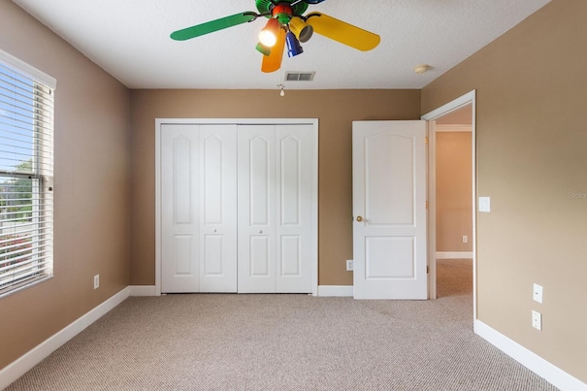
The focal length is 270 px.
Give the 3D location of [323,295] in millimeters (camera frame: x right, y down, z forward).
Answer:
(352, 1173, 3124)

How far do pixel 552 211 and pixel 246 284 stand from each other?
9.23 ft

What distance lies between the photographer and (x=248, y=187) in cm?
314

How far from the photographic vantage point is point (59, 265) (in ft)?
6.82

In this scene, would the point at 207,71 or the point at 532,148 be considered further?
the point at 207,71

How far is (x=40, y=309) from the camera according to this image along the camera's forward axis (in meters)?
1.91

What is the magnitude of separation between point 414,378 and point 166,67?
10.8 ft

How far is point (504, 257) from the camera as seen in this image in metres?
2.05

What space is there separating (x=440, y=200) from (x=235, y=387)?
4.62m

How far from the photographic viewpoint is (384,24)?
1916mm

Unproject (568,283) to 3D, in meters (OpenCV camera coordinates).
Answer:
(1.66, 0.53, 1.61)

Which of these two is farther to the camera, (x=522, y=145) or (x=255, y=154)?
(x=255, y=154)

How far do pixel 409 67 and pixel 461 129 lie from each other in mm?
2964

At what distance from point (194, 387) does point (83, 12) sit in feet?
8.39

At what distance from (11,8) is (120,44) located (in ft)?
2.03

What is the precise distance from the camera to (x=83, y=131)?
2.36m

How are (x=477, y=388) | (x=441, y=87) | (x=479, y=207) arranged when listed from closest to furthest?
1. (x=477, y=388)
2. (x=479, y=207)
3. (x=441, y=87)

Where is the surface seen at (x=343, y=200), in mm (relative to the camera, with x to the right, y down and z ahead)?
(598, 57, 3158)

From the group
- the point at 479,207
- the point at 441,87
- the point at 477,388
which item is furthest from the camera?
the point at 441,87

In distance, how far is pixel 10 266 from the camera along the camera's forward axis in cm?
171

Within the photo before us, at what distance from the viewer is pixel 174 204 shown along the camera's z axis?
3.13 meters

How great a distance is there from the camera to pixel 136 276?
123 inches

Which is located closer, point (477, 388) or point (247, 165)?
point (477, 388)
